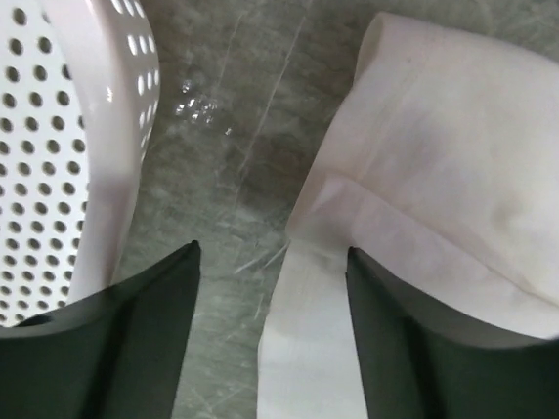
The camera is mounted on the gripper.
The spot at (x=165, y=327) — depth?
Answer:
4 in
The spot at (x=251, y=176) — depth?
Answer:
7 in
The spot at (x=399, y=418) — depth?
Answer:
3 in
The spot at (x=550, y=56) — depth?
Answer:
6 in
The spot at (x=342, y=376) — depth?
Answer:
9 in
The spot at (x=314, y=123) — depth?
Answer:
6 in
